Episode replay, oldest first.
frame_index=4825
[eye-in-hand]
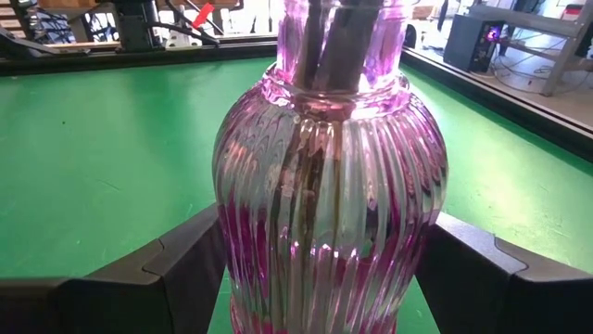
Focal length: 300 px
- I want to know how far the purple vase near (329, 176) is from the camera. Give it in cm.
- 6.5cm
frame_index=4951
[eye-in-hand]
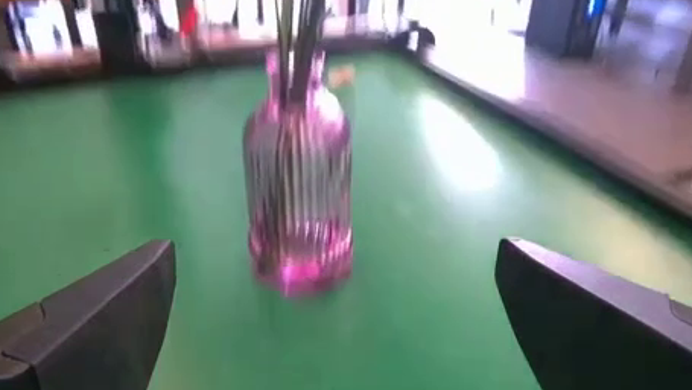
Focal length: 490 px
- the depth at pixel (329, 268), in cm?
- 29.2cm
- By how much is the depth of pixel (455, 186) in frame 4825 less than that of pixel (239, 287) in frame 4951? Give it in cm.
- 8.4cm
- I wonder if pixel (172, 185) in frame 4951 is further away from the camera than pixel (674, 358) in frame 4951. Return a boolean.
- true
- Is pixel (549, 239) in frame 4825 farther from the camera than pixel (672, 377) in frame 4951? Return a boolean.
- true
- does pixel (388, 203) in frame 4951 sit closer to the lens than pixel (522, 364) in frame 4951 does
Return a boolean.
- false
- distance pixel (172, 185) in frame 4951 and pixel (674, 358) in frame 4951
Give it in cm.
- 37.3cm
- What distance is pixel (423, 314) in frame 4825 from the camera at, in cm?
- 13.2cm
